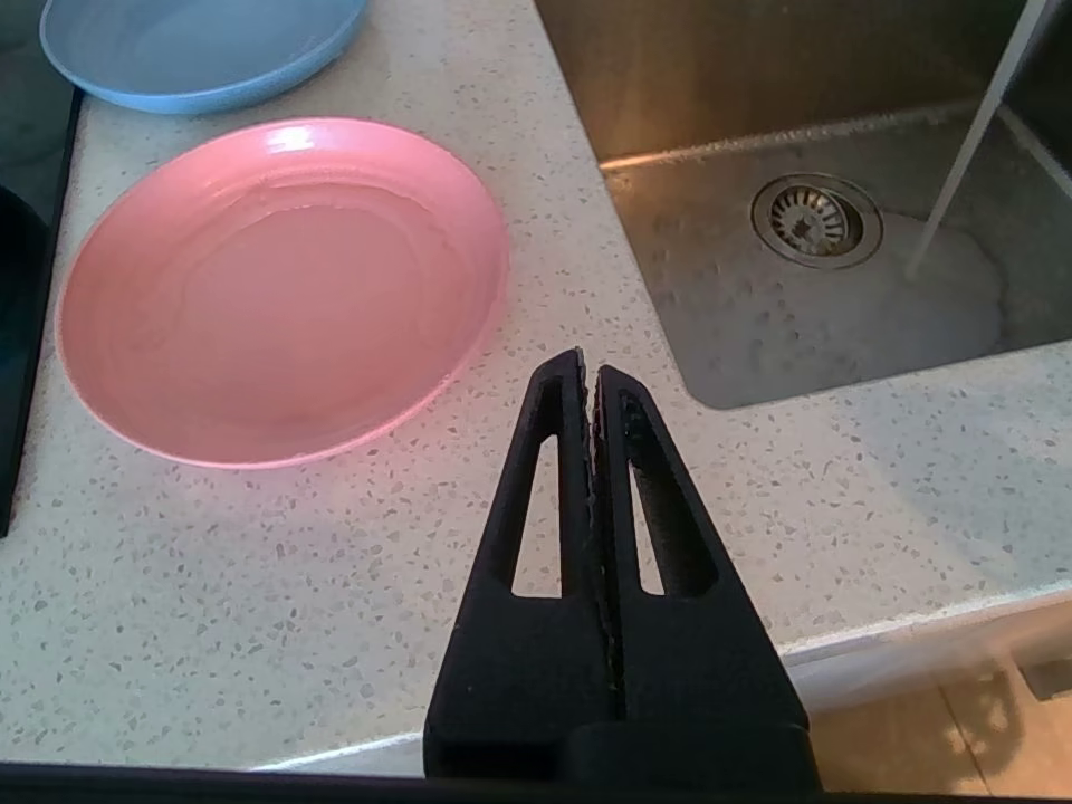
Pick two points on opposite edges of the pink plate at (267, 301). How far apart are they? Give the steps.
Physical size ~ 20.7 cm
Edge pixels: (78, 396), (486, 192)
Apparent size = sqrt((486 - 78)**2 + (396 - 192)**2) = 456 px
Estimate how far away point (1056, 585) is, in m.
0.269
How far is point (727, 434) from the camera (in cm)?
30.7
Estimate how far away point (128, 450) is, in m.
0.315
